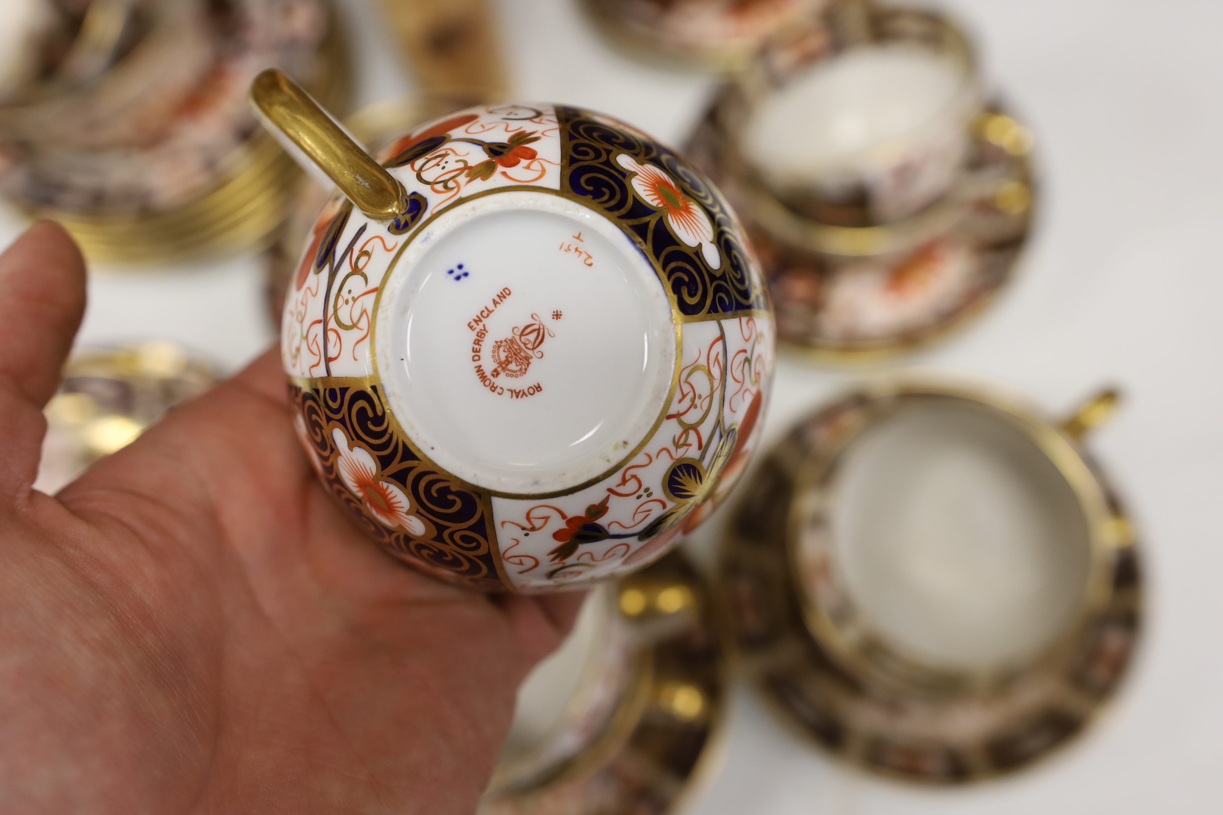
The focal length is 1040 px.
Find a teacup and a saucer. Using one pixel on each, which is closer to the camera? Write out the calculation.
Teacup: pixel (520, 339), depth ≈ 17.9 cm
Saucer: pixel (908, 596), depth ≈ 30.3 cm
Compare the depths: 17.9 < 30.3
Answer: teacup
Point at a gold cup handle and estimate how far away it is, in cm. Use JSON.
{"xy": [325, 145], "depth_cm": 18.1}
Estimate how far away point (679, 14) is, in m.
0.38
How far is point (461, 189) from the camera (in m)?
0.18
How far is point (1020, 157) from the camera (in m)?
0.37
